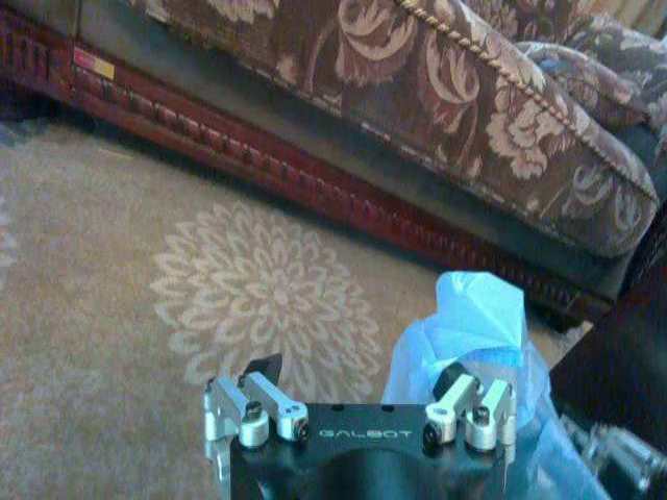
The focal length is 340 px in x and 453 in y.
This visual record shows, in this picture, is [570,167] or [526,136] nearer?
[526,136]

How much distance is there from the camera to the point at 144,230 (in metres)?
0.595

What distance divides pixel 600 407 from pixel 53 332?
31.90 inches

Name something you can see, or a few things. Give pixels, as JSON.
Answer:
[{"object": "bag", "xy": [471, 324]}]

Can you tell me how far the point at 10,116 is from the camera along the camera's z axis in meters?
0.584

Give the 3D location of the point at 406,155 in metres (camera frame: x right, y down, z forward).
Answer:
(0.132, -0.143, 0.654)

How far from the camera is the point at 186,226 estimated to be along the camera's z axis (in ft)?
2.137

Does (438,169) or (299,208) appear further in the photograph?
(299,208)

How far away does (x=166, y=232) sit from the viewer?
617mm

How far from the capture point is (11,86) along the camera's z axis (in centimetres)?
55.1

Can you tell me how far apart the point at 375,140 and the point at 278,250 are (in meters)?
0.276

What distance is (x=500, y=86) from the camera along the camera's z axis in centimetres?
63.6

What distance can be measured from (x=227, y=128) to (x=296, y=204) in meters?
0.269

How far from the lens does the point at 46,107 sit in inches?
25.30

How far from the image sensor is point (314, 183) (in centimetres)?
73.2

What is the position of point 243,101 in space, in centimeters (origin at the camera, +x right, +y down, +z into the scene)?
(-17.8, -21.4, 63.3)

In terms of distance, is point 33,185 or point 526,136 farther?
point 526,136

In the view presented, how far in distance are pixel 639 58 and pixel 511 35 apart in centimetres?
40.0
